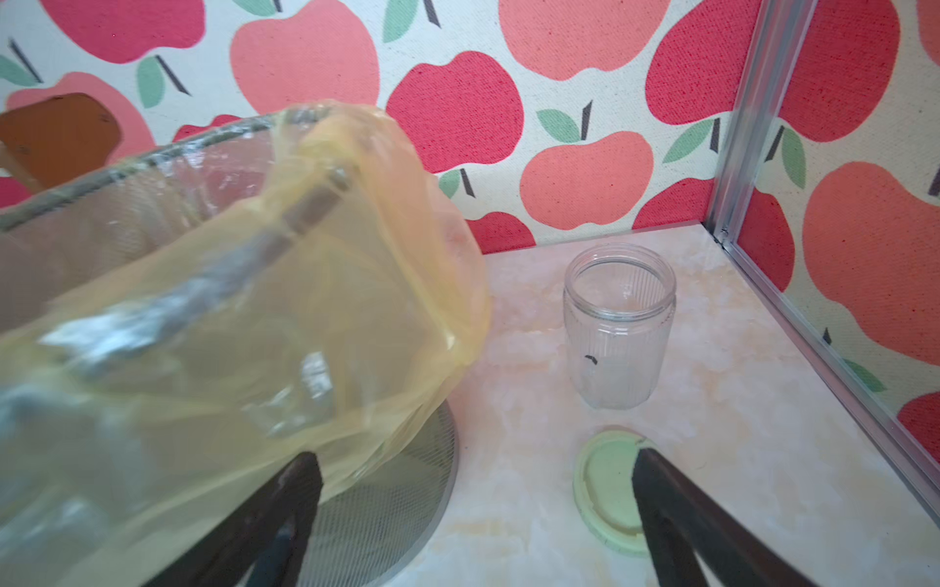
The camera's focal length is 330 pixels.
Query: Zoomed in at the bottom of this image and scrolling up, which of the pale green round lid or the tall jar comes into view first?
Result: The pale green round lid.
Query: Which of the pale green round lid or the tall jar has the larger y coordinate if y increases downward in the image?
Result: The pale green round lid.
